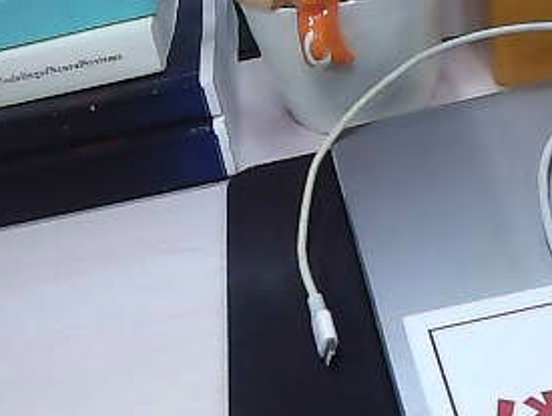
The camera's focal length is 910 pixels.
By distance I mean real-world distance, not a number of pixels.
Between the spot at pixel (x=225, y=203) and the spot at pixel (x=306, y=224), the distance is 0.061 metres.
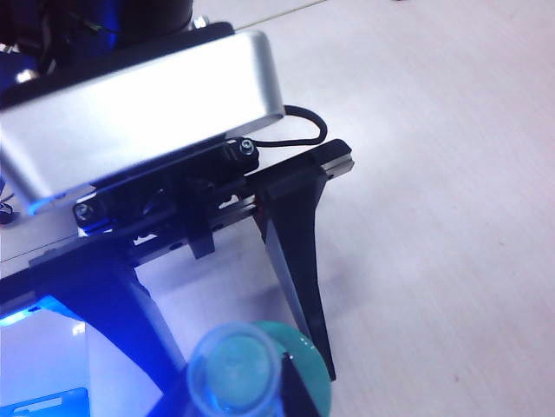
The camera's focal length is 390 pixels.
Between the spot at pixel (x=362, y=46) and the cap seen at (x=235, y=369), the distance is 0.298 metres.
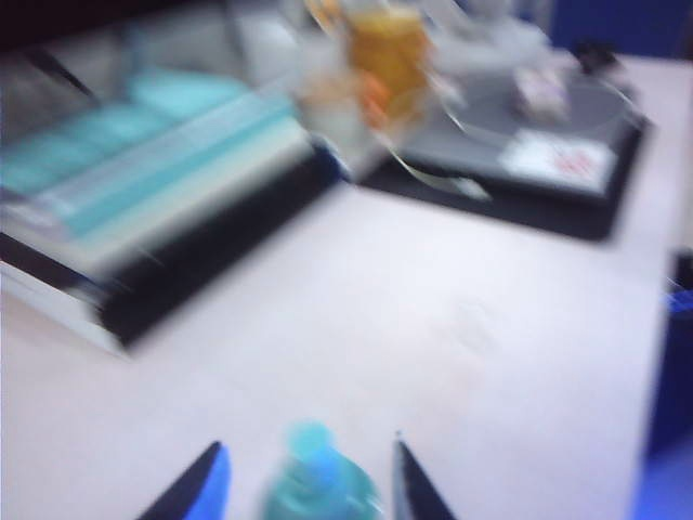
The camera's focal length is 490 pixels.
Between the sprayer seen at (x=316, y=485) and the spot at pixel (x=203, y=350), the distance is 0.208 metres.
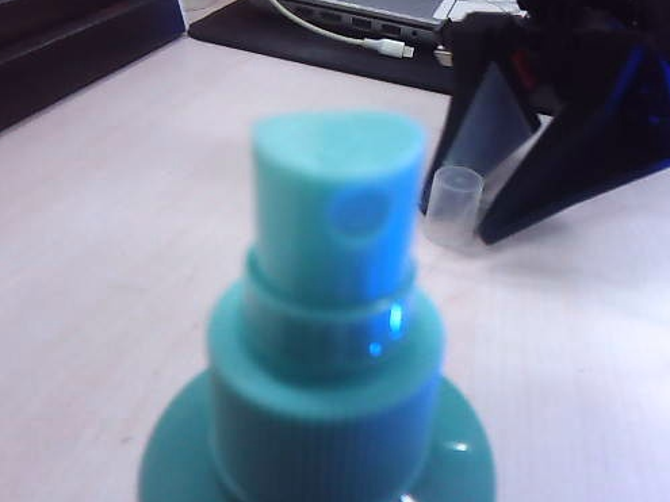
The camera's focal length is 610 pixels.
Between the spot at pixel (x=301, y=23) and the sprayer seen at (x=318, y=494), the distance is 0.376 metres.
